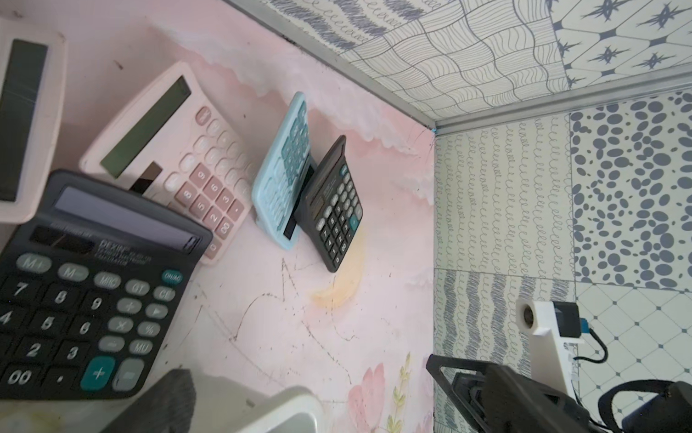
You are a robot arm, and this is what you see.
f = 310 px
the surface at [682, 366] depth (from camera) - 20.7 inches
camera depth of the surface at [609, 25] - 16.9 inches
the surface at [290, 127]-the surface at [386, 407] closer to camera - the surface at [290, 127]
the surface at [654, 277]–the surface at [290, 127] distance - 26.3 inches
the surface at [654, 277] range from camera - 21.7 inches
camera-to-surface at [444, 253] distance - 31.4 inches
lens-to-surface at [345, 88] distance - 19.2 inches
